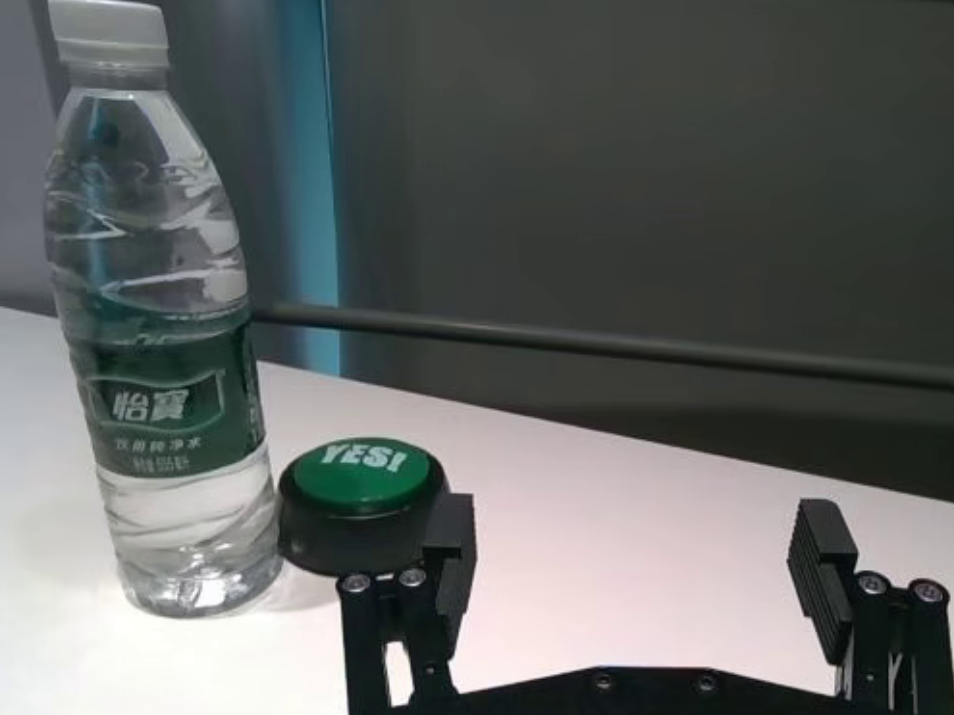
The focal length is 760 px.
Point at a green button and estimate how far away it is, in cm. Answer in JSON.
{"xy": [355, 475], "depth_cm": 33.9}
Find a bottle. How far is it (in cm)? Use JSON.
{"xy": [141, 228], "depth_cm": 22.6}
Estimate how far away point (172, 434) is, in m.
0.253
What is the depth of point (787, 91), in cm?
59.6
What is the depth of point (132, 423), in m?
0.247
